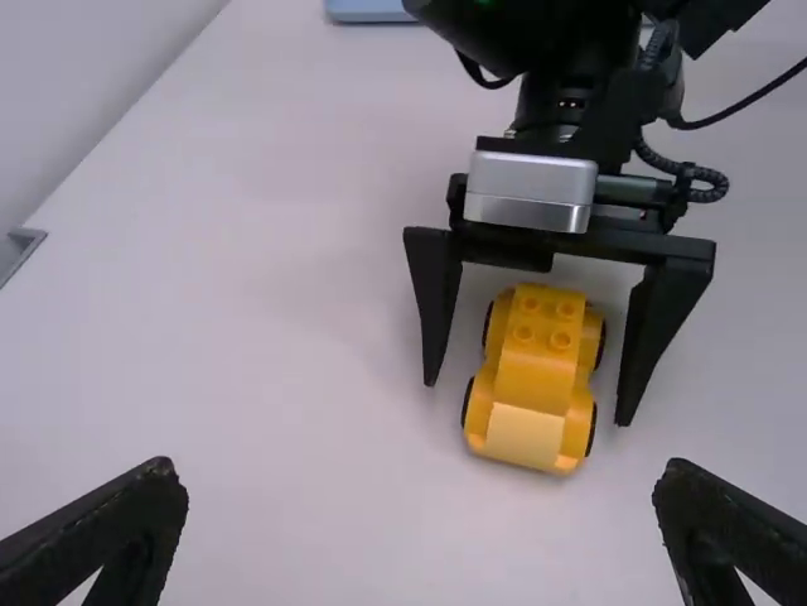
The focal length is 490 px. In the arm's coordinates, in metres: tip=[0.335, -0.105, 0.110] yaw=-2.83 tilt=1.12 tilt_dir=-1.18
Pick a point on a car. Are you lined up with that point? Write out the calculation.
Car: at (537, 378)
Going straight down, the gripper lands at: (475, 594)
Gap right in the picture ≈ 0.037 m
Gap up in the picture ≈ 0.074 m
Picture right, in the arm's axes = (cos(yaw), sin(yaw)) = (cos(-2.83), sin(-2.83)) = (-0.952, -0.307)
Picture up, in the arm's axes = (-sin(yaw), cos(yaw)) = (0.307, -0.952)
Move = gap right × picture right + gap up × picture up = 0.037 × (-0.952, -0.307) + 0.074 × (0.307, -0.952) = (-0.013, -0.082) m
New position = tip + move = (0.335, -0.105) + (-0.013, -0.082) = (0.322, -0.187) m
Distance to move = √((-0.013)² + (-0.082)²) = 0.083 m
Lined up (within 0.02 m)? 0.083 ≥ 0.02, so no
